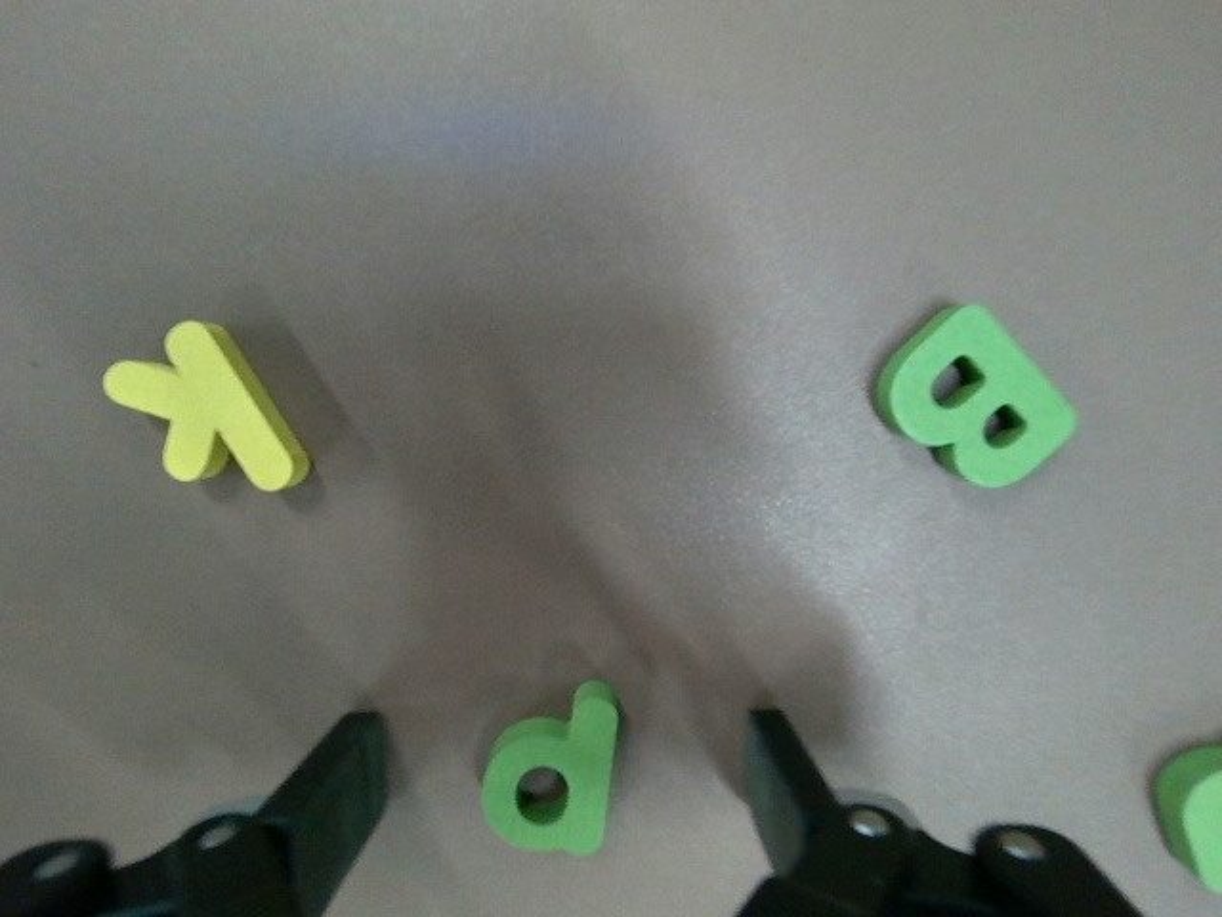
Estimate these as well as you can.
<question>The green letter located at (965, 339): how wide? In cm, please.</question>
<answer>I'd say 3.2 cm.</answer>
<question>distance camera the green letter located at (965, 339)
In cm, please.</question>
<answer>The camera is 12.9 cm from the green letter located at (965, 339).</answer>
